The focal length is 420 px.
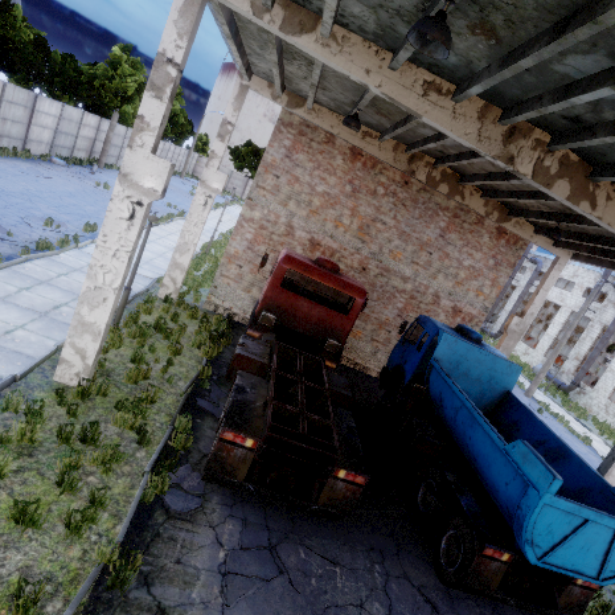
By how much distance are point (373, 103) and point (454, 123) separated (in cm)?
416

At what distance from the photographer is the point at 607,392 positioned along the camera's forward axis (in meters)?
31.2

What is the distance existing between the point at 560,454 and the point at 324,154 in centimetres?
1191

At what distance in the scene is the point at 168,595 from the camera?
5.60m

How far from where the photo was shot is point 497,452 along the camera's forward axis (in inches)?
304

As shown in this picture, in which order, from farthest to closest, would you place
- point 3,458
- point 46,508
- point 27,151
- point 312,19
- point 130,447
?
point 27,151
point 130,447
point 312,19
point 3,458
point 46,508

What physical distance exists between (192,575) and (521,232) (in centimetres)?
1507

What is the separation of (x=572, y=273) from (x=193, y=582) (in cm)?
4550

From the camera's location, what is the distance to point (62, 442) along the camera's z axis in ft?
24.2

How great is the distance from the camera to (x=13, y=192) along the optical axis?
20.1 meters

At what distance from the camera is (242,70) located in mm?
12720

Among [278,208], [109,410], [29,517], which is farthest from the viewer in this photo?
[278,208]

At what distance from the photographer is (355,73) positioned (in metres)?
7.59

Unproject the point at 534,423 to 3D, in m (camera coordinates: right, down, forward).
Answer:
(5.99, 3.06, 10.45)

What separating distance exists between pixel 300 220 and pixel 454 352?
751 centimetres

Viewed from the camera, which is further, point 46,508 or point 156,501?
point 156,501

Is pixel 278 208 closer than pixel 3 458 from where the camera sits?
No

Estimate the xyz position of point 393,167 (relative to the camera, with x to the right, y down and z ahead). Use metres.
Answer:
(3.08, -4.89, 14.95)

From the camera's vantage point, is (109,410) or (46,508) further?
(109,410)

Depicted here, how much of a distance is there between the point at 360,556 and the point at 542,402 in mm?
24178

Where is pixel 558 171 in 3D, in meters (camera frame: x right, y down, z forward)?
(4.97, -2.67, 8.10)

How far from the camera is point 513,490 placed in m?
7.00

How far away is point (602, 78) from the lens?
17.0 ft
